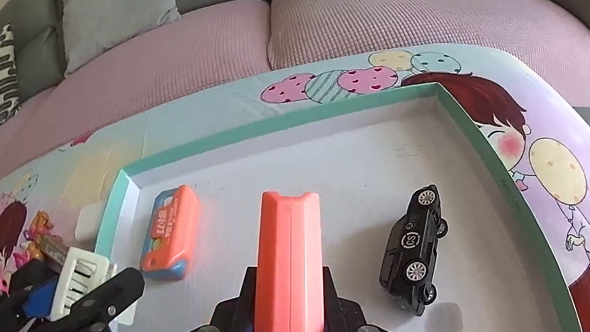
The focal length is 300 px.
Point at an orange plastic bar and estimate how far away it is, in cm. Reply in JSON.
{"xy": [290, 296], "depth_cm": 8.5}
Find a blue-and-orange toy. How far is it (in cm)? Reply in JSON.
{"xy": [168, 250], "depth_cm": 18.9}
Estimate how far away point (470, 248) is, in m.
0.159
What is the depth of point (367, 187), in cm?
20.6
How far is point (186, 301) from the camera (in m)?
0.187
